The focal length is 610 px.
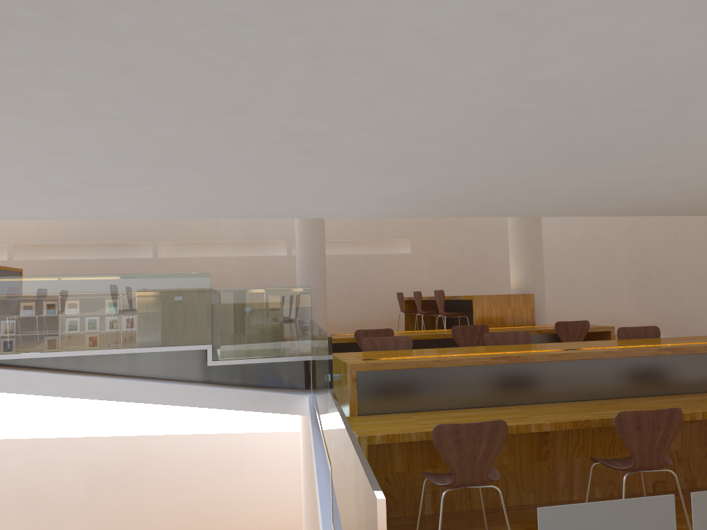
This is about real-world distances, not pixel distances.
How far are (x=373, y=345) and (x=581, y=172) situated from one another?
350cm

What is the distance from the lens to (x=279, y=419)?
10.4 meters

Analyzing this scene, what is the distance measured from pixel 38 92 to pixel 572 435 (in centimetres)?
385

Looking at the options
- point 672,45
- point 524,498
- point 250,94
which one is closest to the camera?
point 672,45

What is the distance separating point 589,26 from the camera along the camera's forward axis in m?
0.55

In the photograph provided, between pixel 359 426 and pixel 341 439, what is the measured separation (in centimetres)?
57

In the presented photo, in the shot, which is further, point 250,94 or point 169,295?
point 169,295

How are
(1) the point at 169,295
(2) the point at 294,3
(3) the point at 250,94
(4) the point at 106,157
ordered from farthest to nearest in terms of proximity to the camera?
(1) the point at 169,295 > (4) the point at 106,157 > (3) the point at 250,94 > (2) the point at 294,3

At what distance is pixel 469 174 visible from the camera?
48.1 inches

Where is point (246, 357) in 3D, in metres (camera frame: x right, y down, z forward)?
(-1.15, 1.00, 6.60)

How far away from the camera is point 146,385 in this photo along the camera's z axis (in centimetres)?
629

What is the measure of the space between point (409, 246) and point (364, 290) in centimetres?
116

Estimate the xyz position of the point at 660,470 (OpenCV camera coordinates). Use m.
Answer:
(1.61, 1.08, 3.21)

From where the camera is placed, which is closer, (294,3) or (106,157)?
(294,3)

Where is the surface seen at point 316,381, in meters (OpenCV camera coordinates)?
(-0.33, 1.04, 5.46)

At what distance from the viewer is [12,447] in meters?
9.52

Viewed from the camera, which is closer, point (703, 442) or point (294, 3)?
point (294, 3)

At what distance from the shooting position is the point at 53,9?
19.3 inches

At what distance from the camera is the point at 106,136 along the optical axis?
86cm

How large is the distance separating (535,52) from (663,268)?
7982mm

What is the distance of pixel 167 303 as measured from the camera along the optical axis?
642 cm

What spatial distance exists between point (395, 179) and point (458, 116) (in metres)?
0.44

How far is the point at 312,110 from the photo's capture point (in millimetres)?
771
